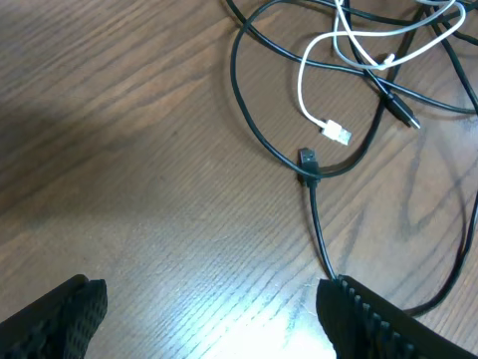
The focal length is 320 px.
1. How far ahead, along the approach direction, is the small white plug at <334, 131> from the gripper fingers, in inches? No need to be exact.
About 9 in, forward only.
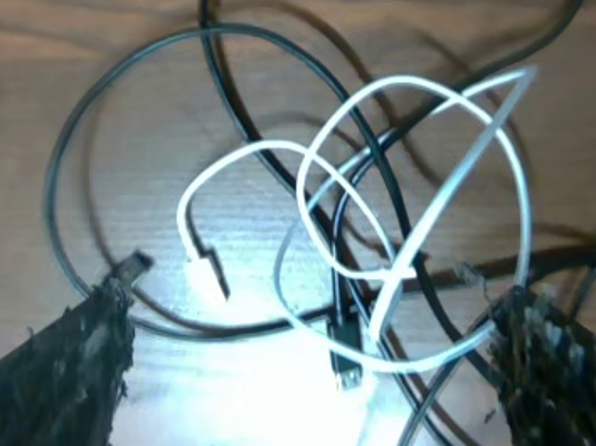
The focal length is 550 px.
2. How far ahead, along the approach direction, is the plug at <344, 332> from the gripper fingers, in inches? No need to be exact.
About 5 in, forward only.
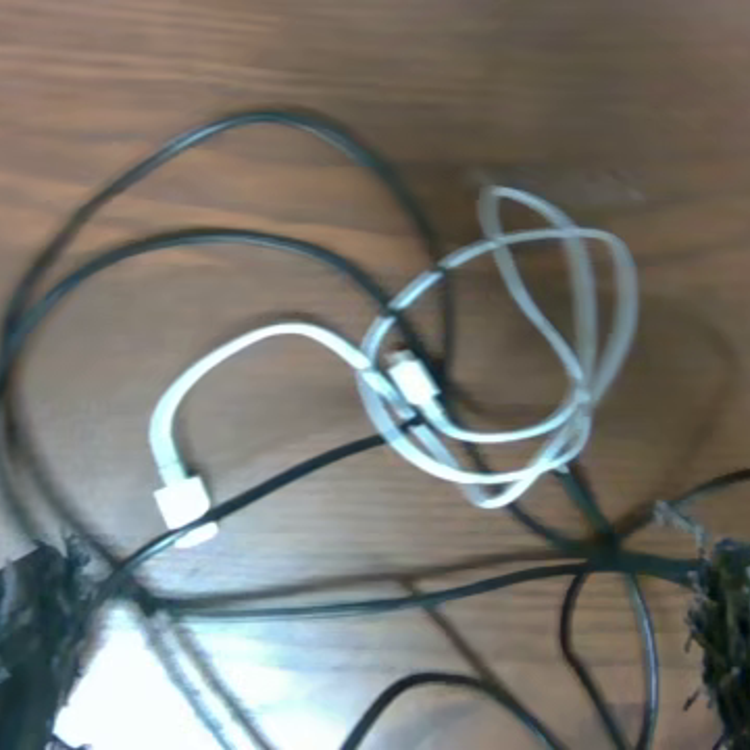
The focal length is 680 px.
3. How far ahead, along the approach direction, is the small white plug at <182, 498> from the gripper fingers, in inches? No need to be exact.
About 6 in, forward only.
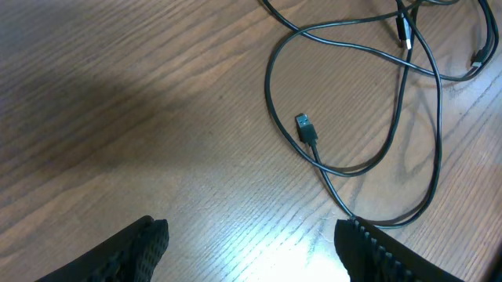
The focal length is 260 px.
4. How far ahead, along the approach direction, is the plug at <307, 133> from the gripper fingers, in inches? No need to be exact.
About 7 in, forward only.
